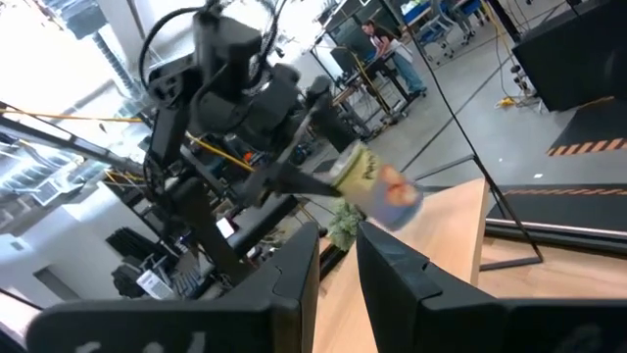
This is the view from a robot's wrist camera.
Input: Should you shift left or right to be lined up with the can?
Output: right
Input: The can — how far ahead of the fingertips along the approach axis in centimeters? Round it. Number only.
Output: 23
